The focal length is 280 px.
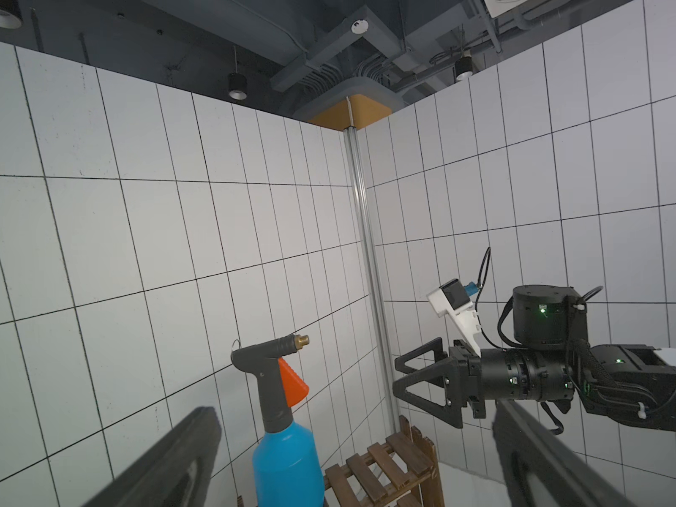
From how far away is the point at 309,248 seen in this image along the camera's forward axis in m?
0.689

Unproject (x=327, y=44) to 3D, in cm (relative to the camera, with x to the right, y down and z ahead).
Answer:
(-7.6, -143.7, 208.6)

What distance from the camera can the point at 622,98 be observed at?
48.8 centimetres

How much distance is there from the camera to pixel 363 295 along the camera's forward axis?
0.837 metres

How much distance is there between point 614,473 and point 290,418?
28.23 inches

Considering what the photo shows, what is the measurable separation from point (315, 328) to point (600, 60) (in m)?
0.736

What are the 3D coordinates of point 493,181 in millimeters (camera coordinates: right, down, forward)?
(346, -150, 628)

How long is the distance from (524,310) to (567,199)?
38.8 centimetres

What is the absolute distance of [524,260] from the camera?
623mm

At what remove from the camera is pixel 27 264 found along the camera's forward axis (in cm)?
34.2

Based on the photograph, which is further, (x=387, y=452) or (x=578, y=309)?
(x=387, y=452)

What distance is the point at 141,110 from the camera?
44.5 cm

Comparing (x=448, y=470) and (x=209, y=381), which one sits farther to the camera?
(x=448, y=470)

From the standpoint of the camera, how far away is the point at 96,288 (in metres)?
0.386

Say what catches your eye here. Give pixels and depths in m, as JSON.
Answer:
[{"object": "blue bottle", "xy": [287, 466], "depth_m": 0.372}]

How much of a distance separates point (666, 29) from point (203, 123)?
2.553 feet

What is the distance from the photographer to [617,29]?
0.478 meters

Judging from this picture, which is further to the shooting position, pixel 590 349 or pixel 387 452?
pixel 387 452
